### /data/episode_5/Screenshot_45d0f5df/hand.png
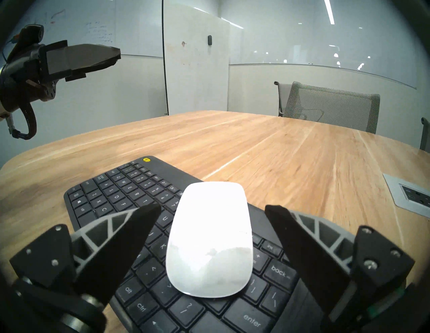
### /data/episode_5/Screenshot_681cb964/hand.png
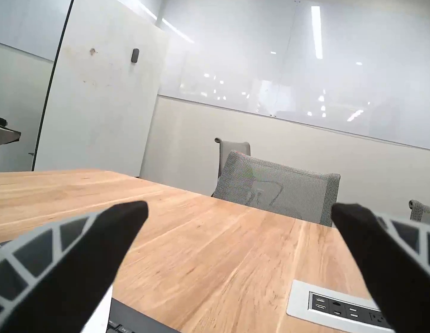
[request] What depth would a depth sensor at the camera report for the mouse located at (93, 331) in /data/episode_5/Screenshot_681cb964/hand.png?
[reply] 0.26 m
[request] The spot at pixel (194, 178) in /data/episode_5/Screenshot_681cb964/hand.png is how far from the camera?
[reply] 3.17 m
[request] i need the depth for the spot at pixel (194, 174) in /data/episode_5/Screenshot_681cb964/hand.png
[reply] 3.17 m
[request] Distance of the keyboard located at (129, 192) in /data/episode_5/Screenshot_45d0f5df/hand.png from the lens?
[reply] 0.18 m
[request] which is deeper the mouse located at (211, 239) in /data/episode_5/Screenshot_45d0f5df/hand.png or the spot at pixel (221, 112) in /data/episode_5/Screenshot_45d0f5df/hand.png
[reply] the spot at pixel (221, 112) in /data/episode_5/Screenshot_45d0f5df/hand.png
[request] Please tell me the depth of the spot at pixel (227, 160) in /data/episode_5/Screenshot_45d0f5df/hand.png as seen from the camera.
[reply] 0.31 m
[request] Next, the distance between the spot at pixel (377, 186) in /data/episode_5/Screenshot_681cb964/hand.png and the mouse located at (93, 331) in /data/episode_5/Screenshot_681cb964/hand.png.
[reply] 2.73 m
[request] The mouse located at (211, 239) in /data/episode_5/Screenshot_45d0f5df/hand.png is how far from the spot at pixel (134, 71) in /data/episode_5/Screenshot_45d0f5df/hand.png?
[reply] 2.15 m
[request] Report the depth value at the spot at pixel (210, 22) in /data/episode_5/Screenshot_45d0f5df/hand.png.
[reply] 2.00 m
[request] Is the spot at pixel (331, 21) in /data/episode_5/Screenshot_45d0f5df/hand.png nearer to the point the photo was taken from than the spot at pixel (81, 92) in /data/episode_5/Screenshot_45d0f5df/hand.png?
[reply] nope
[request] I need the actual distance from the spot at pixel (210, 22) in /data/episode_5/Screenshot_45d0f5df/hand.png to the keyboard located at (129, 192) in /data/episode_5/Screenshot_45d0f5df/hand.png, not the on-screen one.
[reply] 2.68 m
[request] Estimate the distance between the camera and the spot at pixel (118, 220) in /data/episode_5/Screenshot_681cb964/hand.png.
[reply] 0.10 m
